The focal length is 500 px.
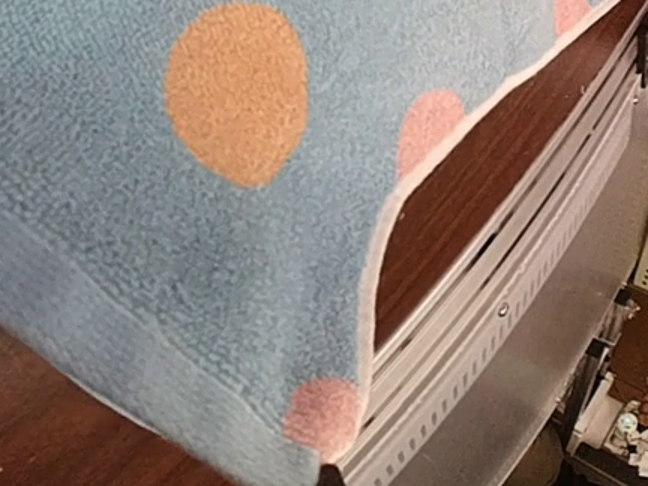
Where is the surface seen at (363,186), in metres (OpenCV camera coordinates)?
(0.012, -0.018, 0.157)

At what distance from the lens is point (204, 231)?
12.1 centimetres

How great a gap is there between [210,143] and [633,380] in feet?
3.52

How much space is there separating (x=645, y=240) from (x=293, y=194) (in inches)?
33.47

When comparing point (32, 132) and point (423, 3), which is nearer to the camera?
point (32, 132)

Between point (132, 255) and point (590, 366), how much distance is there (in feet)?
2.59

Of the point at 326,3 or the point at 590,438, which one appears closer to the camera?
the point at 326,3

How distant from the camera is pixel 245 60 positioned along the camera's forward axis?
0.12m

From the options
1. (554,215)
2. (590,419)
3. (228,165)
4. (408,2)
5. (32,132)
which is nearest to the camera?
(32,132)

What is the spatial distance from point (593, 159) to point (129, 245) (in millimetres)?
368

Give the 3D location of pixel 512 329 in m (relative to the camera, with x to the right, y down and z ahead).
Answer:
(0.139, 0.064, 0.352)

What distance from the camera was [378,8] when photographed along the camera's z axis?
14.1 centimetres

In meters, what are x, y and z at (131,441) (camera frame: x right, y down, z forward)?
(-0.060, 0.063, 0.144)

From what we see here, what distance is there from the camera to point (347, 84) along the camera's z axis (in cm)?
14.1

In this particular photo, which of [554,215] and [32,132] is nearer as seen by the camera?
[32,132]

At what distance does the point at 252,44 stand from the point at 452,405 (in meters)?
0.28

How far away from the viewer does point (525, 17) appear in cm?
20.0

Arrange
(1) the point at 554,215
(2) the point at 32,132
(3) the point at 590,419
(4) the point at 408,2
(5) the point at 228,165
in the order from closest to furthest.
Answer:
(2) the point at 32,132 → (5) the point at 228,165 → (4) the point at 408,2 → (1) the point at 554,215 → (3) the point at 590,419

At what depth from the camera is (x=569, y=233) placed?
37.9cm

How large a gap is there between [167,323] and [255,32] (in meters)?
0.07

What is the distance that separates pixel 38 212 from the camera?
0.09m

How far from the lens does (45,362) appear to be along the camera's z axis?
11.3 centimetres

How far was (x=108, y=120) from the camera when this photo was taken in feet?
0.32
